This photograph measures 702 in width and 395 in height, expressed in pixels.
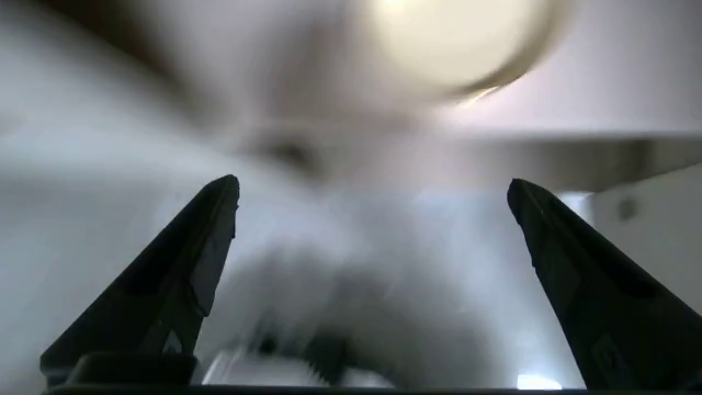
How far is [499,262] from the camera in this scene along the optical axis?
629mm

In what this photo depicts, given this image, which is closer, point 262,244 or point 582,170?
point 582,170

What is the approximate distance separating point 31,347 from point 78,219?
20.6 cm

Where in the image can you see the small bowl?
[461,40]

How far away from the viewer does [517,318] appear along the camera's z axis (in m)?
0.618

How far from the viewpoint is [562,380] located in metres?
0.596

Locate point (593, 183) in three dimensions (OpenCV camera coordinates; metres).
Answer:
(0.332, -0.018, 0.493)

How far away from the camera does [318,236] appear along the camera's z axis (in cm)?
71.4

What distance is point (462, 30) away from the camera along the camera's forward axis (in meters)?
0.285

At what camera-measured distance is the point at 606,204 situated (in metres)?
0.457

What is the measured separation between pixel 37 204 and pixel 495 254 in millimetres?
743

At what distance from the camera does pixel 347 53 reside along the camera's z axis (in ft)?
1.019

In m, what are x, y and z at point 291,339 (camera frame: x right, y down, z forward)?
(-0.118, 0.283, 0.713)

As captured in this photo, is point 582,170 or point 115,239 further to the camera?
point 115,239

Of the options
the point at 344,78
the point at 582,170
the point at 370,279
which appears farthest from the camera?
the point at 370,279

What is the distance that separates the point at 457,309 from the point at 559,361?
17.9cm

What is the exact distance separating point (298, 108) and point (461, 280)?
46.5 centimetres

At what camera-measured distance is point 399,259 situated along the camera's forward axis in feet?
2.207
